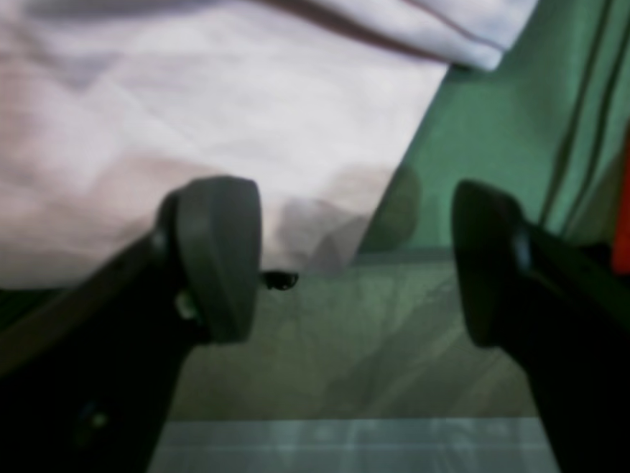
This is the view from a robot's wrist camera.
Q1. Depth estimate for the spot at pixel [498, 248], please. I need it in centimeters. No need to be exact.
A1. 8 centimetres

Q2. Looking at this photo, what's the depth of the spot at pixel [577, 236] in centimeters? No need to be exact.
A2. 12 centimetres

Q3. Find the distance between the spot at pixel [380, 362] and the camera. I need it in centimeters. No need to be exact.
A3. 118 centimetres

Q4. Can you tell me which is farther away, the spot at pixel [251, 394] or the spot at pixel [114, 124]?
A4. the spot at pixel [251, 394]

